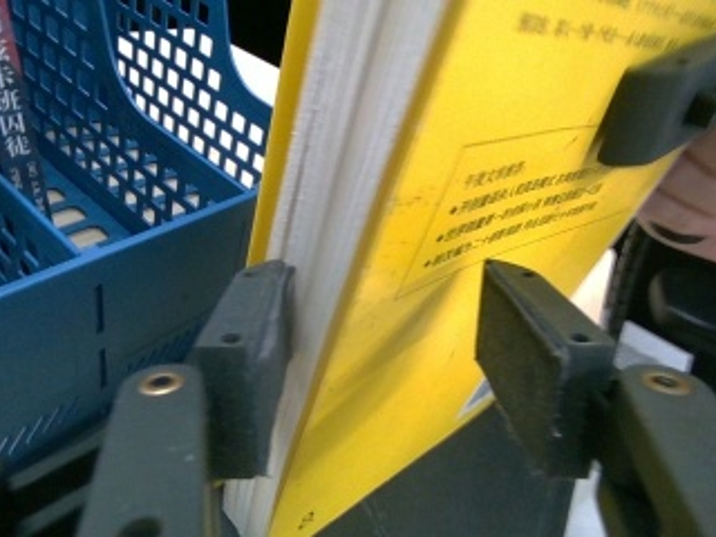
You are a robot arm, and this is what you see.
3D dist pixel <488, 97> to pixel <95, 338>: 16.6 centimetres
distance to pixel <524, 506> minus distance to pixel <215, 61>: -8.3 centimetres
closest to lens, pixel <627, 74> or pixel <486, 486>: pixel <627, 74>
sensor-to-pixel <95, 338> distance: 18.2 centimetres
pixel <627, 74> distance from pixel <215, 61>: 28.1 centimetres
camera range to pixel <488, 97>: 8.8 centimetres
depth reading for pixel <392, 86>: 8.0 centimetres
